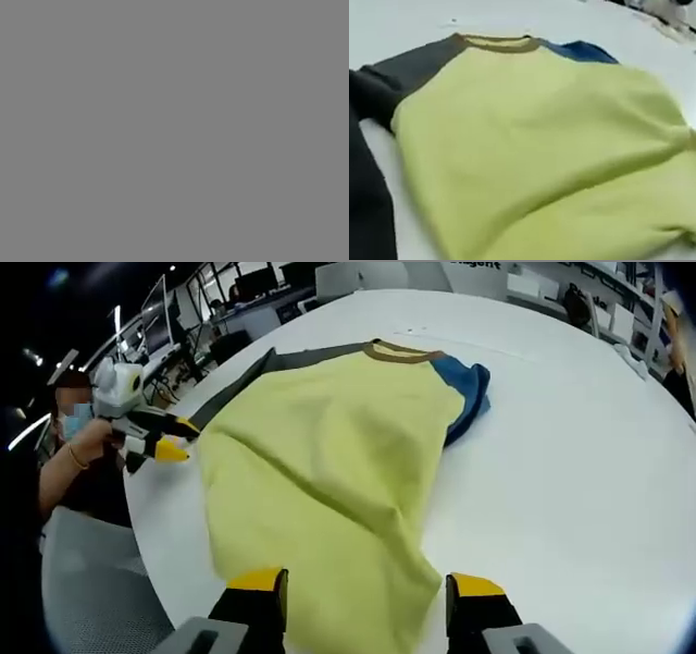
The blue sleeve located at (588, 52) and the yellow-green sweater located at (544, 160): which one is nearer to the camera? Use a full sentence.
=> Comparing the blue sleeve located at (588, 52) and the yellow-green sweater located at (544, 160), the smaller distance from the camera belongs to the yellow-green sweater.
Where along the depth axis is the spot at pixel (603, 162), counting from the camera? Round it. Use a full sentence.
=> The distance between the lens and the spot at pixel (603, 162) is 22 cm.
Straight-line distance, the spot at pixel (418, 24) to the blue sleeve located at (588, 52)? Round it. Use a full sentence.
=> The direct distance between the spot at pixel (418, 24) and the blue sleeve located at (588, 52) works out to 28 cm.
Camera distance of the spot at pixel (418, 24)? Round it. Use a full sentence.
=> The estimated depth of the spot at pixel (418, 24) from the camera is 39 cm.
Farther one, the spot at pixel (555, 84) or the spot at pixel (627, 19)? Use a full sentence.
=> Ranking the spot at pixel (555, 84) and the spot at pixel (627, 19) by depth, the farther comes out as the spot at pixel (627, 19).
